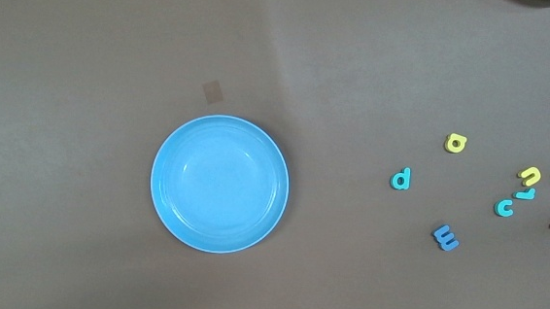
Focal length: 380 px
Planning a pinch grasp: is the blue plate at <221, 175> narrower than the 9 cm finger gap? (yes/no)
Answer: no
